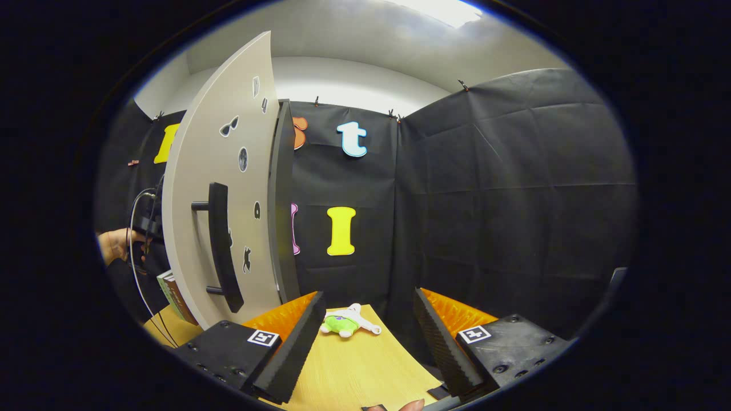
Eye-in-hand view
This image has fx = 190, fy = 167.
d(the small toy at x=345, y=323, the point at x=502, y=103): 121.9 centimeters.
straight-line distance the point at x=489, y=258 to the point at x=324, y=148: 106.5 centimeters.
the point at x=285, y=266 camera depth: 48.6 centimeters.
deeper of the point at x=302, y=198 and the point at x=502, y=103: The point at x=302, y=198.
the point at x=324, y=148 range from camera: 101.9 centimeters.
